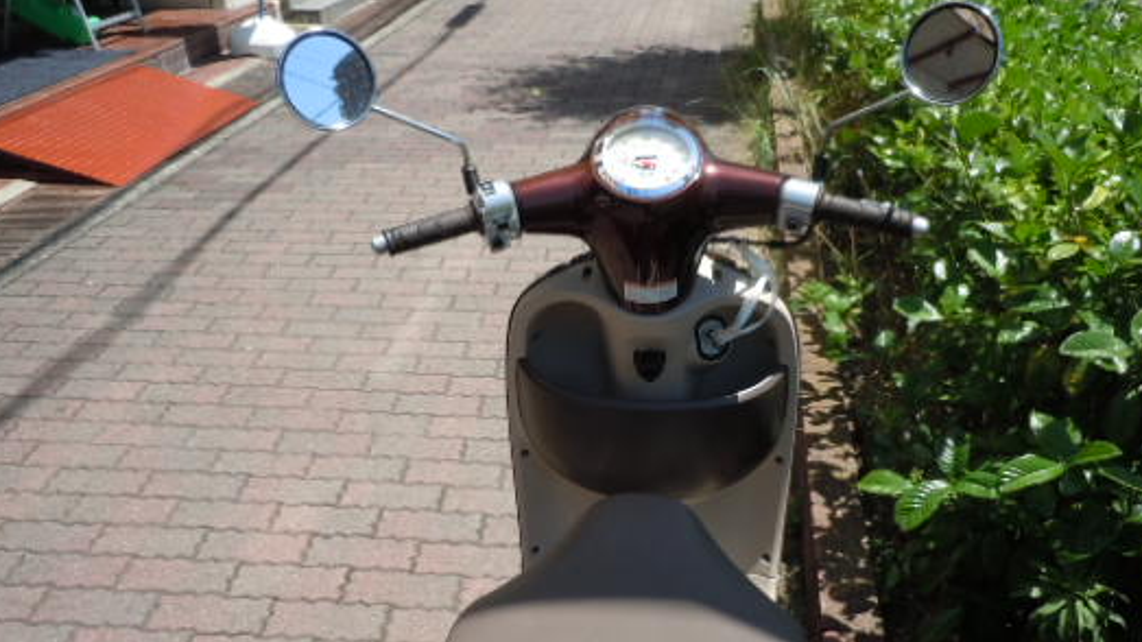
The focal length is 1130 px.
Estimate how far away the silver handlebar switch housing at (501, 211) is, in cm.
136.0
